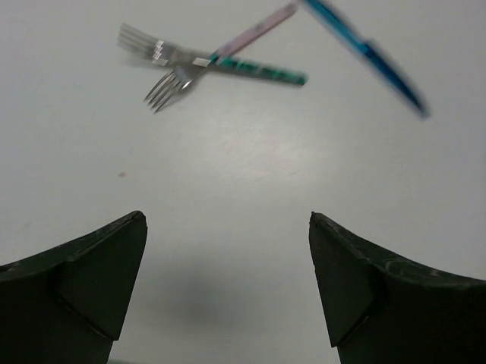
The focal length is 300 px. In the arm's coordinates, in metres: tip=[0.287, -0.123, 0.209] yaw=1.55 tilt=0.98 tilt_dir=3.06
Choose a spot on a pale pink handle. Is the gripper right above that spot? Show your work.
Pale pink handle: at (284, 13)
Spot straight below the gripper: (218, 215)
Offset right in the picture ≈ 0.076 m
Offset up in the picture ≈ 0.244 m
Picture right, in the arm's axes = (cos(yaw), sin(yaw)) = (cos(1.55), sin(1.55)) = (0.021, 1.000)
Picture up, in the arm's axes = (-sin(yaw), cos(yaw)) = (-1.000, 0.021)
Move = offset right × picture right + offset up × picture up = 0.076 × (0.021, 1.000) + 0.244 × (-1.000, 0.021) = (-0.242, 0.081) m
New position = tip + move = (0.287, -0.123) + (-0.242, 0.081) = (0.045, -0.042) m
Distance to move = √((-0.242)² + 0.081²) = 0.255 m
Lined up (within 0.02 m)? 0.255 ≥ 0.02, so no
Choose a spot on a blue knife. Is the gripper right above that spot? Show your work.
Blue knife: at (368, 49)
Spot straight below the gripper: (218, 215)
Offset right in the picture ≈ 0.183 m
Offset up in the picture ≈ 0.205 m
Picture right, in the arm's axes = (cos(yaw), sin(yaw)) = (cos(1.55), sin(1.55)) = (0.021, 1.000)
Picture up, in the arm's axes = (-sin(yaw), cos(yaw)) = (-1.000, 0.021)
Move = offset right × picture right + offset up × picture up = 0.183 × (0.021, 1.000) + 0.205 × (-1.000, 0.021) = (-0.201, 0.187) m
New position = tip + move = (0.287, -0.123) + (-0.201, 0.187) = (0.086, 0.064) m
Distance to move = √((-0.201)² + 0.187²) = 0.275 m
Lined up (within 0.02 m)? 0.275 ≥ 0.02, so no
